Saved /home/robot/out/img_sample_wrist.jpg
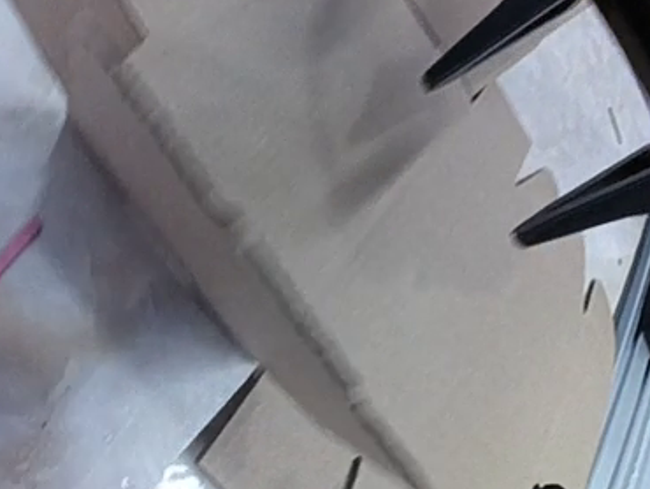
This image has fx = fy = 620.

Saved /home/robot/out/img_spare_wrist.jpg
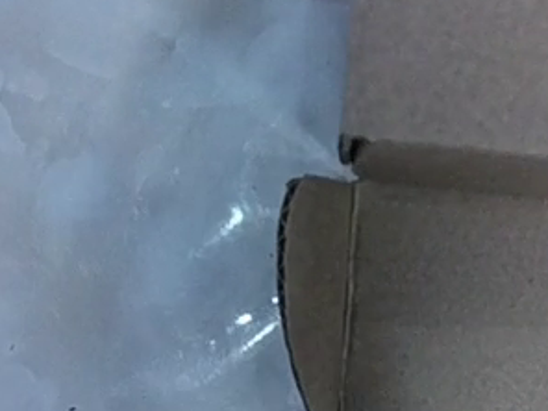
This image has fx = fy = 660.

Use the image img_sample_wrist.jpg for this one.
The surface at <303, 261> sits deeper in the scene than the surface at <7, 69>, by 2.3 inches.
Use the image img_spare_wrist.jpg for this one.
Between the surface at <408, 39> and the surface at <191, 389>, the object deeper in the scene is the surface at <191, 389>.
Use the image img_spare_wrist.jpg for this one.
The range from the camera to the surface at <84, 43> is 5.1 inches.
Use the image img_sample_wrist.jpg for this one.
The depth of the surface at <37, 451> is 5.4 inches.
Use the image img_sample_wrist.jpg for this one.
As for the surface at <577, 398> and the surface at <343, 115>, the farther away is the surface at <577, 398>.
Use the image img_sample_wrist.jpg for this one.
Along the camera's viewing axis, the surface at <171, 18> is 7.4 inches out.
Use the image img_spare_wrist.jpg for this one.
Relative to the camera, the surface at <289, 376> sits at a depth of 5.0 inches.
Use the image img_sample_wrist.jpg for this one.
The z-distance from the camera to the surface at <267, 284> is 7.6 inches.
